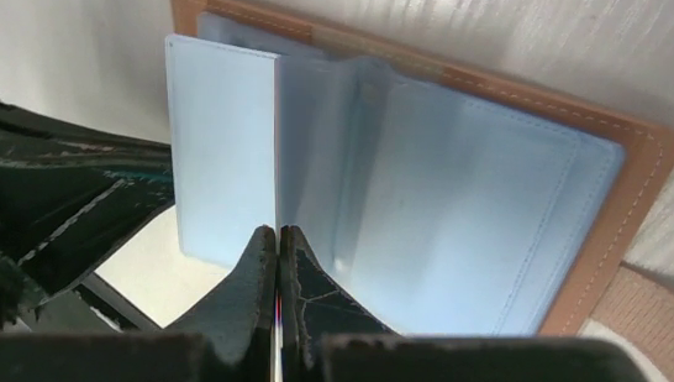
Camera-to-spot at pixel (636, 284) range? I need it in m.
0.154 meters

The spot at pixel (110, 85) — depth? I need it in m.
0.240 meters

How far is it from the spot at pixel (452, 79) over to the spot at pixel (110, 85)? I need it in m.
0.165 meters

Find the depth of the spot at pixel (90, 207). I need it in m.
0.197 meters

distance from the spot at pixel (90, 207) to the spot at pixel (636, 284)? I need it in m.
0.182 meters

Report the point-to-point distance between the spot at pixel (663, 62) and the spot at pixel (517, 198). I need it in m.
0.049 meters

